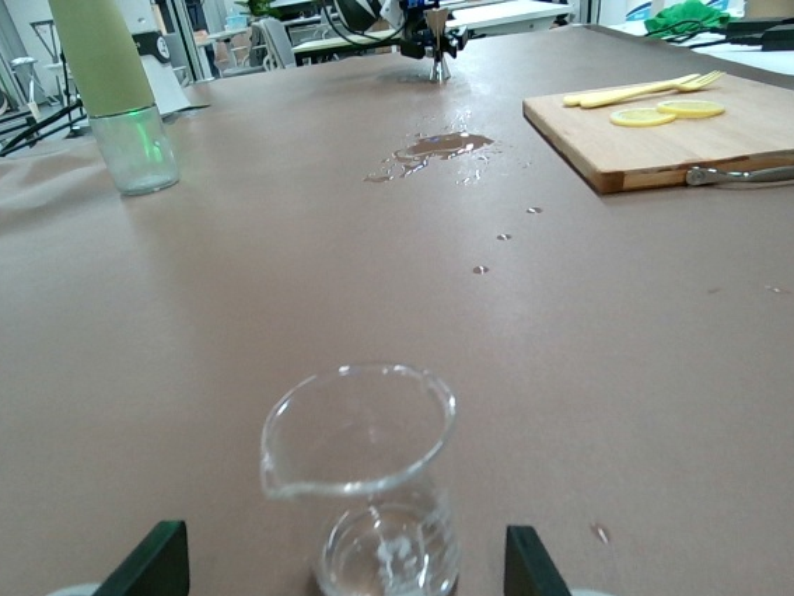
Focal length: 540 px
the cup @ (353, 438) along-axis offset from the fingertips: 5.3 cm
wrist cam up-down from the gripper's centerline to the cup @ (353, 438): up: 1.5 cm
